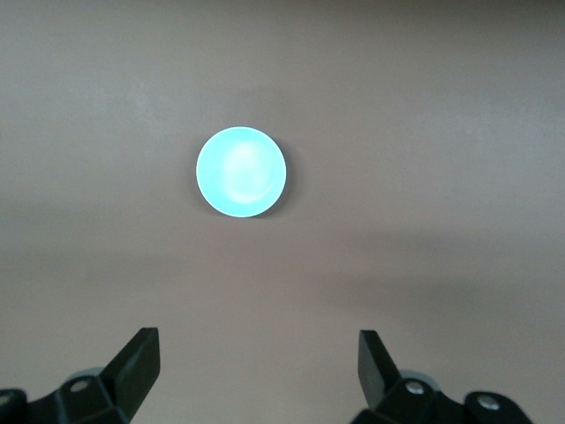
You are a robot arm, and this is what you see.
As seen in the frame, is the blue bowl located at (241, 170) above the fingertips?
yes
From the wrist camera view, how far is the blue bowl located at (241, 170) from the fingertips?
354 mm
